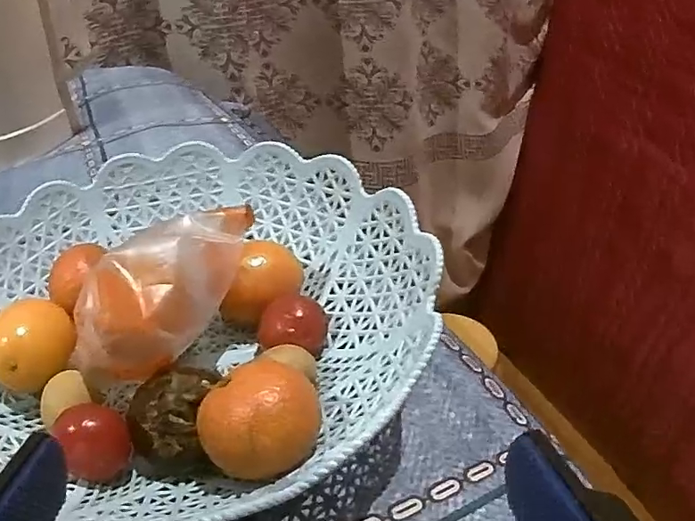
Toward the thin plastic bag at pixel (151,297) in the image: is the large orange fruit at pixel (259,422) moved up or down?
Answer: up
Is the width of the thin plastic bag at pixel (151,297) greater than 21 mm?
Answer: yes
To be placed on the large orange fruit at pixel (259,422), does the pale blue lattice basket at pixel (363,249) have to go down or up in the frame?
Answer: down
